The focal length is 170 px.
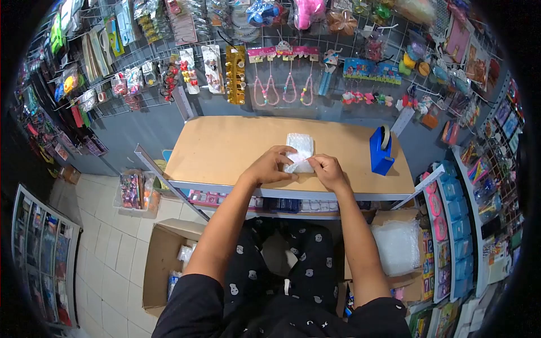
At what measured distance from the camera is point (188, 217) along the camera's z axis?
1226mm

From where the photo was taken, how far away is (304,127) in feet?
1.929

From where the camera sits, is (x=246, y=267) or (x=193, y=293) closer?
(x=193, y=293)

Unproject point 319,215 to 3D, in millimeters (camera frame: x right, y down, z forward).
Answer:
(220, 175, 660)

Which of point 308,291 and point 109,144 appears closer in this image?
point 308,291

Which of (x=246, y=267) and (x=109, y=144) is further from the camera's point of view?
(x=109, y=144)

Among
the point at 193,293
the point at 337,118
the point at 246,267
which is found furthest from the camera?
the point at 337,118

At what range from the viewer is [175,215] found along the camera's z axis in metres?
1.184

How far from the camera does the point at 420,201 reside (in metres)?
1.034

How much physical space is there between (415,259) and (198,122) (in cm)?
112.3

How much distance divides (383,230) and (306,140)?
519 mm

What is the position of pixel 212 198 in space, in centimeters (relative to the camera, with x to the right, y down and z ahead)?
(-21.1, 10.6, 66.9)

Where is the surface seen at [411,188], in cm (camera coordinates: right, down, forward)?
(52.5, 5.9, 45.4)

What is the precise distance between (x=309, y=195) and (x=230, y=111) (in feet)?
1.536

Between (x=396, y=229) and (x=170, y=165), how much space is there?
3.131 feet

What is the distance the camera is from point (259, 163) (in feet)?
1.493

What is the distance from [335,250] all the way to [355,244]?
28.7cm

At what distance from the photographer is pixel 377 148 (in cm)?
49.2

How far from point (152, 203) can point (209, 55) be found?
1229mm

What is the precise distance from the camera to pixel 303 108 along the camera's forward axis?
0.625 m

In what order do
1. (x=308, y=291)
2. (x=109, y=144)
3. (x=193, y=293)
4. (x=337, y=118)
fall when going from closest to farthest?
(x=193, y=293) < (x=308, y=291) < (x=337, y=118) < (x=109, y=144)

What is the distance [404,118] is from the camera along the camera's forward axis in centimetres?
51.0

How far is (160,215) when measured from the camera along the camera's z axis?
1181mm
